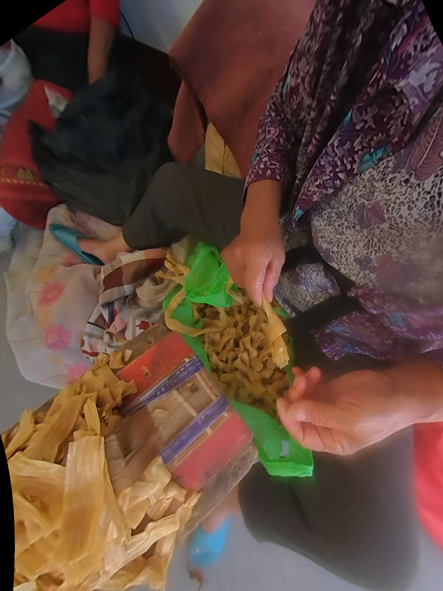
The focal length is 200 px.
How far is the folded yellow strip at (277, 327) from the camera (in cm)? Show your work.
Edge pixels: (265, 296), (276, 366)
Actual size ≈ 8.6 cm
Size in the image = √((276 − 265)² + (366 − 296)²) = 71 px
Distance = focal length × actual size ÷ size in the image = 200 × 8.6 ÷ 71 = 24.2 cm
